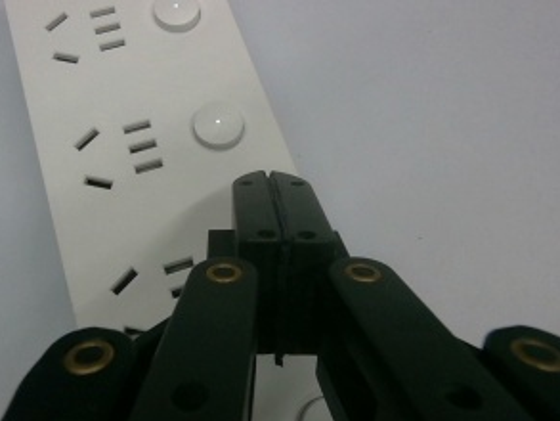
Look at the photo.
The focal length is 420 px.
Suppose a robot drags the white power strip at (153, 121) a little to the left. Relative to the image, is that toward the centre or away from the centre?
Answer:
away from the centre
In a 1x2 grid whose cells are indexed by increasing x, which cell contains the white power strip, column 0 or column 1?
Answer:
column 0
